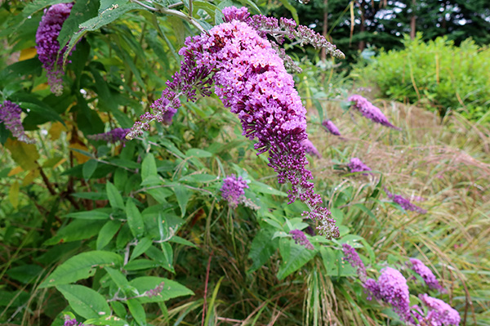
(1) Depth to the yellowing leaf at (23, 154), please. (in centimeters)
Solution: 87.2
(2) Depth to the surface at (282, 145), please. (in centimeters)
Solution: 42.4
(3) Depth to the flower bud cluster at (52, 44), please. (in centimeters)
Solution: 64.8
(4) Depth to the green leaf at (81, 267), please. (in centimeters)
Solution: 62.8
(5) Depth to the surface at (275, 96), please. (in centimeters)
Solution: 41.6
